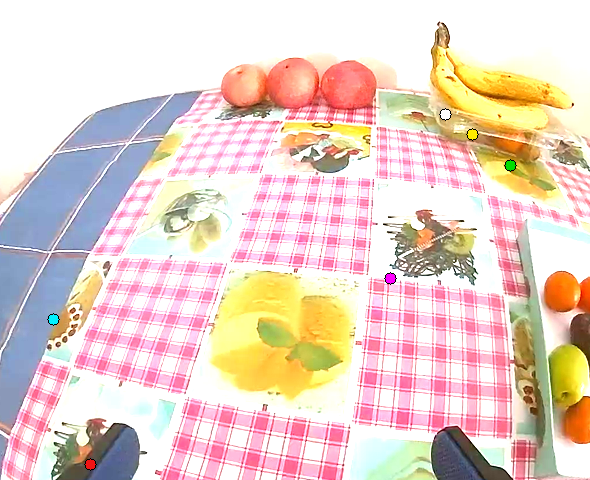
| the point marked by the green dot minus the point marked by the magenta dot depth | 9.3 cm. |
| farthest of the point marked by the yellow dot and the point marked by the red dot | The point marked by the yellow dot. |
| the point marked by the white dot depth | 38.9 cm. |
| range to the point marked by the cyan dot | 29.2 cm. |
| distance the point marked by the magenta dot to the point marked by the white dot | 24.1 cm. |
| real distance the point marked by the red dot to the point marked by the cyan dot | 30.0 cm. |
